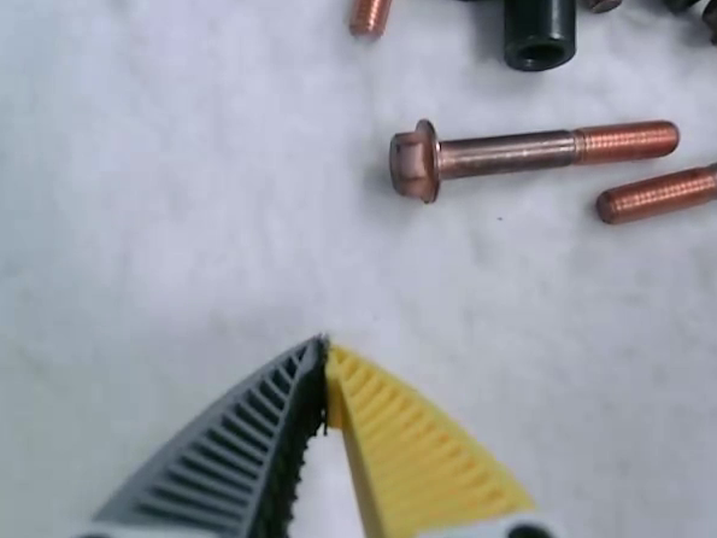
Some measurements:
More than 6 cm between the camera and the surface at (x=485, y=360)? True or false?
True
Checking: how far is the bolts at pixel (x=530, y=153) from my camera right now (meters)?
Close to 0.135 m.
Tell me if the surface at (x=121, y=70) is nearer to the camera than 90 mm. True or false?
False
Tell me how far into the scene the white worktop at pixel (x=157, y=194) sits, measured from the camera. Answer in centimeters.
14.4 cm.
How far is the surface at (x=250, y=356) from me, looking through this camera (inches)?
Around 5.5 in.
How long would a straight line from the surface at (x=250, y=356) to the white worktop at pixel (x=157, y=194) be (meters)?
Around 0.049 m.
